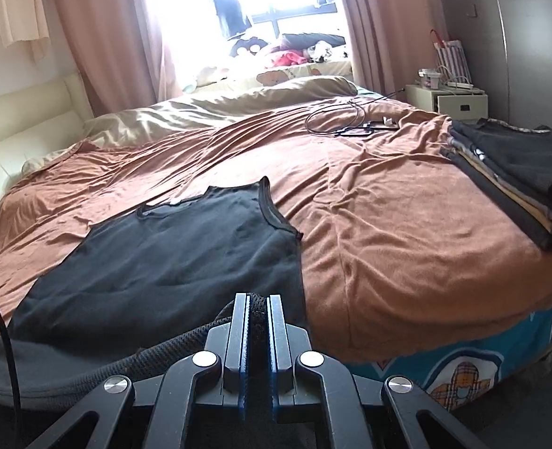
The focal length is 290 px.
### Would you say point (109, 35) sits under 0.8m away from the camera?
nope

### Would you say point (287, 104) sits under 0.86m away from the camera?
nope

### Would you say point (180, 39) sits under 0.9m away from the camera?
nope

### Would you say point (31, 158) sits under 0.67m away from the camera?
nope

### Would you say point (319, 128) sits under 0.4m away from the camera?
nope

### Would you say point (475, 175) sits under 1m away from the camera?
yep

